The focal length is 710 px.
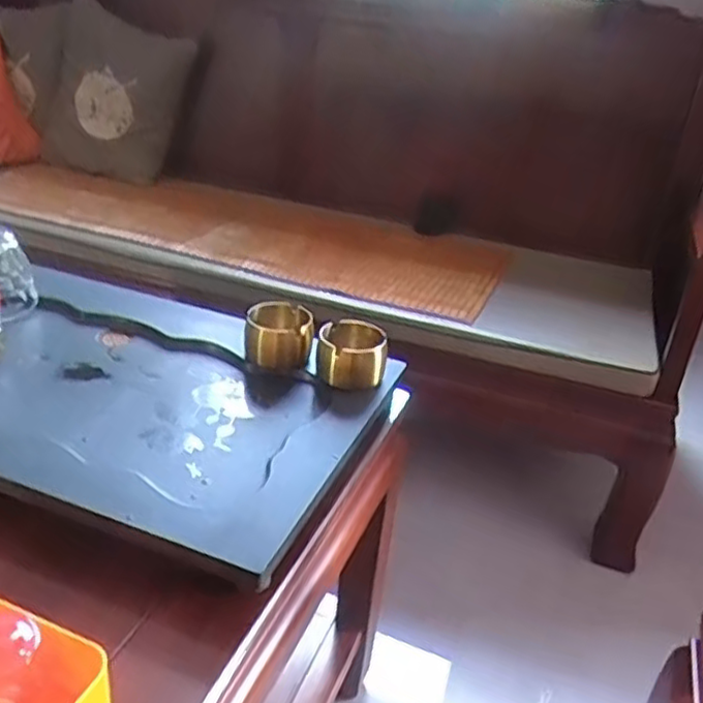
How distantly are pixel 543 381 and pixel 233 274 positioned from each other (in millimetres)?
657

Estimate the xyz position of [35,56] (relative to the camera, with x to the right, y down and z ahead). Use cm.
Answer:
(-84.7, -79.2, 190.9)

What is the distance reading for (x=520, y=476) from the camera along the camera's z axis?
134.7 cm

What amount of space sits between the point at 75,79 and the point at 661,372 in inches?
64.11

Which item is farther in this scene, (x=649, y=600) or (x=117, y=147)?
(x=117, y=147)

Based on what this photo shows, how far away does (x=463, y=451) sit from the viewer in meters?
1.365

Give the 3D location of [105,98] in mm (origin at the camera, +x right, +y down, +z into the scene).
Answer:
(-654, -673, 1895)

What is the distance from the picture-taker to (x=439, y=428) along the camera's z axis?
135.8 cm

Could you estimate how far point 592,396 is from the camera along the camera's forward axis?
124.0 centimetres

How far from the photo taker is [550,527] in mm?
1381

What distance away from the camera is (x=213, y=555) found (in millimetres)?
550

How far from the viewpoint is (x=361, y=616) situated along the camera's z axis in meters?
1.010

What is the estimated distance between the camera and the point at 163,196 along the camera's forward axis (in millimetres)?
1734

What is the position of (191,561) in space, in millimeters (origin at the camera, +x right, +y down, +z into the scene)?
(-126, 166, 561)

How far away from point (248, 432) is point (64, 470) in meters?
0.173

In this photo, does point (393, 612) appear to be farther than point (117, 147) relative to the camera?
No

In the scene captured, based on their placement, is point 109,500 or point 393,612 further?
point 393,612

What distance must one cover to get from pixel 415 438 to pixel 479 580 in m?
0.296

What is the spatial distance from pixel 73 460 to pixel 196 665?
209 mm

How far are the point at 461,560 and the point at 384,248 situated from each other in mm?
675

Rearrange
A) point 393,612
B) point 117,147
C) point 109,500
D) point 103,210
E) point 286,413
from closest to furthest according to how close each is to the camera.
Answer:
point 109,500
point 286,413
point 393,612
point 103,210
point 117,147

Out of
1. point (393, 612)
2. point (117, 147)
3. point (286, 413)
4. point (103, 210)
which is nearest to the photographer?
point (286, 413)

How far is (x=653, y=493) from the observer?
1289 mm
